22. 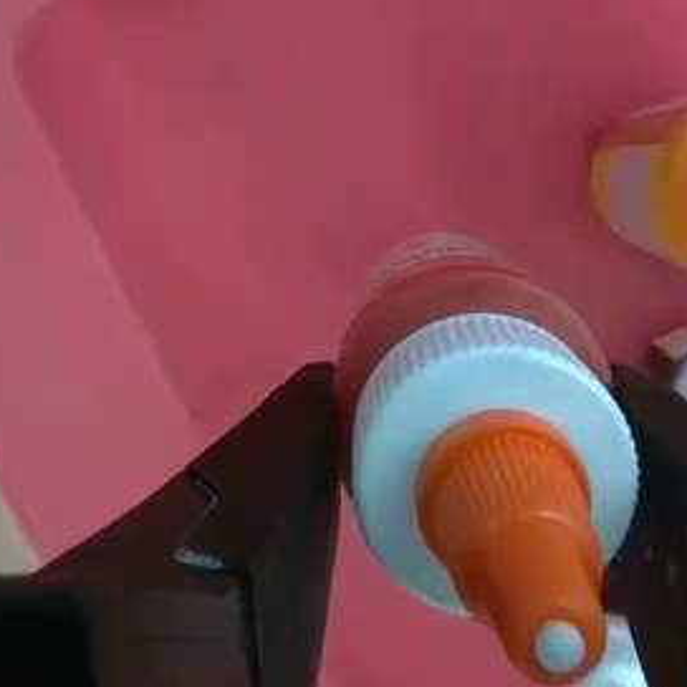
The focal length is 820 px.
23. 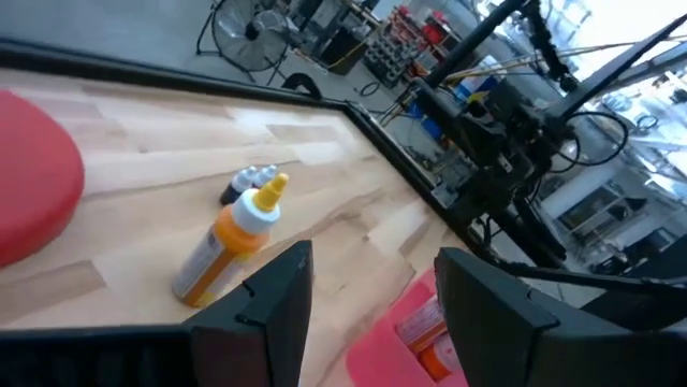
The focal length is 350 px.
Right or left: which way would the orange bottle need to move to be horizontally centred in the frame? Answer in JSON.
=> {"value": "right"}
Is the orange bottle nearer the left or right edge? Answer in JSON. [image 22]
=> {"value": "right"}
